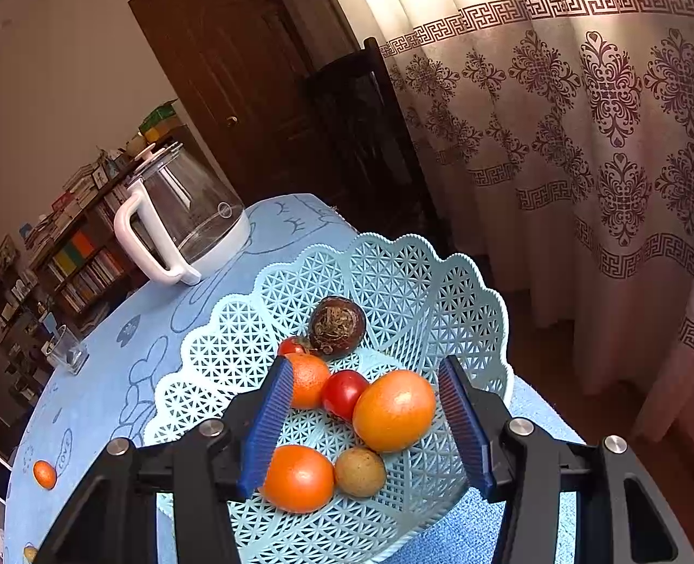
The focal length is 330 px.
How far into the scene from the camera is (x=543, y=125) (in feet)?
1.700

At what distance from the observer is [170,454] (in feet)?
0.231

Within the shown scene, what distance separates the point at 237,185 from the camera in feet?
6.378

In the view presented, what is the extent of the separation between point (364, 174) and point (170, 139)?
118.0 centimetres

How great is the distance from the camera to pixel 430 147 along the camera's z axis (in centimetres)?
100.6

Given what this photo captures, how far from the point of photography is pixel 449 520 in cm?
11.1

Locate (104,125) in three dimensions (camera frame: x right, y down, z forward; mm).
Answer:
(-1525, -960, 1490)

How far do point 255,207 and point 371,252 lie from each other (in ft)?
1.330

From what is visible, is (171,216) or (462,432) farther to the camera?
(171,216)

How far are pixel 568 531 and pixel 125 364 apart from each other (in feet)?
1.608

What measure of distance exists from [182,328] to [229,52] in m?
1.884

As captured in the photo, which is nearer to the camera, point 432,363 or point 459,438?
point 459,438

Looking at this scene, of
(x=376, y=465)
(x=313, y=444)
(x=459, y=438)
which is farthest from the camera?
(x=313, y=444)

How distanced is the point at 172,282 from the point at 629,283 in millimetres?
703

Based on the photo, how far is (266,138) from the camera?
1839 millimetres

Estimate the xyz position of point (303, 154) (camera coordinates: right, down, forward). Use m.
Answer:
(-0.270, -0.776, 1.924)

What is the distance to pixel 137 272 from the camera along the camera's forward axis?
1934 millimetres

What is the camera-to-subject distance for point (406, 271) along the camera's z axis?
0.697ft

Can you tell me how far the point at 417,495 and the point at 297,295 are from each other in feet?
0.558

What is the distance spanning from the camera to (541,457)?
5.9 cm

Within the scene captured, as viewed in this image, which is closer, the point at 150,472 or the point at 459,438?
the point at 150,472

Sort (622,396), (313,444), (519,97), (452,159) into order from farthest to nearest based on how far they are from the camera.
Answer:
(452,159)
(622,396)
(519,97)
(313,444)

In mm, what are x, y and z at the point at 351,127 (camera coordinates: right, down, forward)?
(14, -583, 1165)
